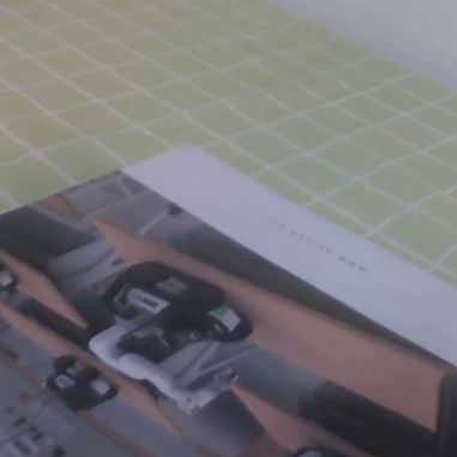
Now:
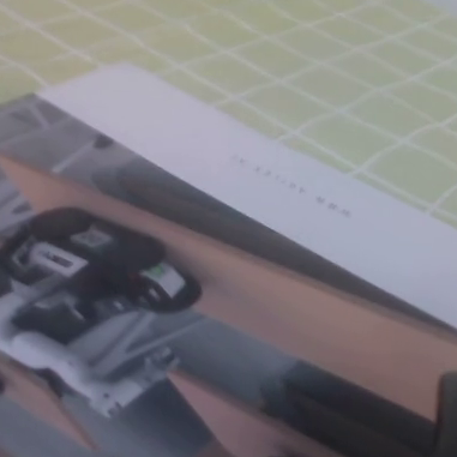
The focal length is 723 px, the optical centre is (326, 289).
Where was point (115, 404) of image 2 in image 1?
[195, 406]
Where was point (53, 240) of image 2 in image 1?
[142, 286]
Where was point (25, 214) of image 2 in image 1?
[121, 266]
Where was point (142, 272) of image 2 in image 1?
[208, 312]
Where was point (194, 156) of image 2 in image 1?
[245, 222]
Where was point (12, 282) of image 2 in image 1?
[115, 317]
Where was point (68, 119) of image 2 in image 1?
[148, 191]
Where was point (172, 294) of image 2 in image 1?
[231, 328]
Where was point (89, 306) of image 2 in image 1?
[171, 336]
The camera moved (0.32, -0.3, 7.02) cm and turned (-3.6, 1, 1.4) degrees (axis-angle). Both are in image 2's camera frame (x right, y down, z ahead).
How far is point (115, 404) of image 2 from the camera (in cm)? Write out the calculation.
In image 1: (195, 406)
Lens distortion: small
Without the rotation = (195, 406) rotated by (3.6, -1, -1.4) degrees = (185, 363)
Disparity in x = 185 - 115 = 70 px
Pixels from centre = 185 - 326 = -141 px
Depth = (focal length * move right - pixels from centre * move ahead) / disparity = (723 * 0.32 - (-141) * 7.02) / 70 = (231.36 - (-989.82)) / 70 = 1221.18 / 70 = 17.4 cm
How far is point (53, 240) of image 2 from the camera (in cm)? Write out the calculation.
In image 1: (142, 286)
Lens distortion: small
Without the rotation = (142, 286) rotated by (3.6, -1, -1.4) degrees = (128, 245)
Disparity in x = 128 - 53 = 75 px
Pixels from centre = 128 - 326 = -198 px
Depth = (focal length * move right - pixels from centre * move ahead) / disparity = (723 * 0.32 - (-198) * 7.02) / 75 = (231.36 - (-1389.96)) / 75 = 1621.32 / 75 = 21.6 cm
